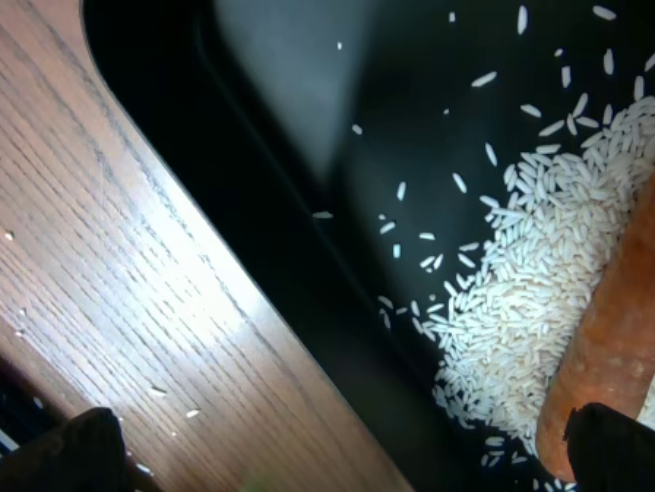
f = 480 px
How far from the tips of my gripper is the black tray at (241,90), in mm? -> 106 millimetres
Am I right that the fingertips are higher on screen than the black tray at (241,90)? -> no
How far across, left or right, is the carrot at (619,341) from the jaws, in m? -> 0.086 metres to the right
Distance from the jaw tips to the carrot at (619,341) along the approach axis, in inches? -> 1.9 inches
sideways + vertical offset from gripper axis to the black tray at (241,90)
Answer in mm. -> 30 millimetres to the left, 56 millimetres up
